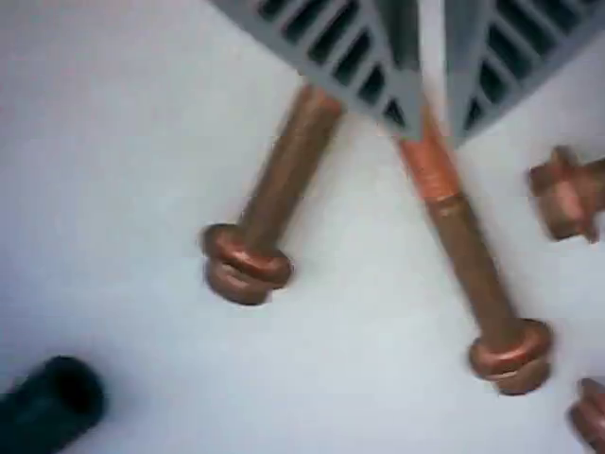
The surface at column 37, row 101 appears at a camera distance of 8 inches.
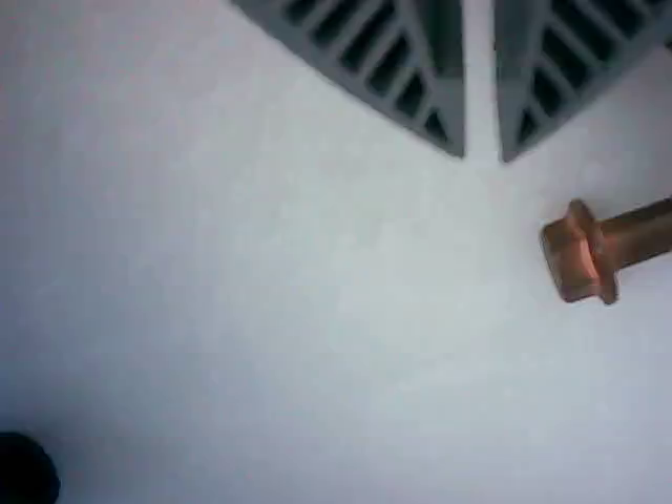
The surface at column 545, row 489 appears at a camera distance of 6 inches.
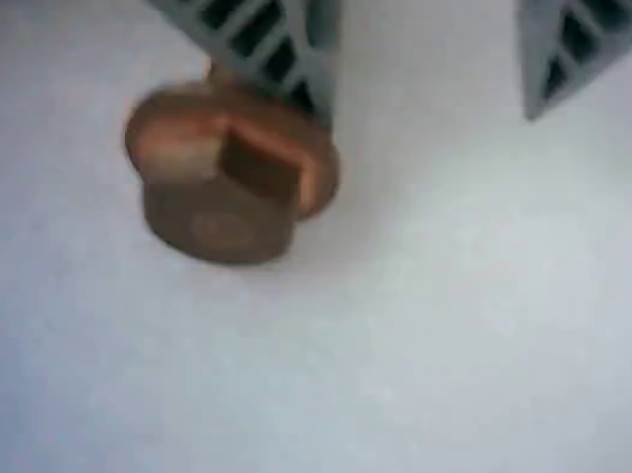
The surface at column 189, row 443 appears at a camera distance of 7 inches.
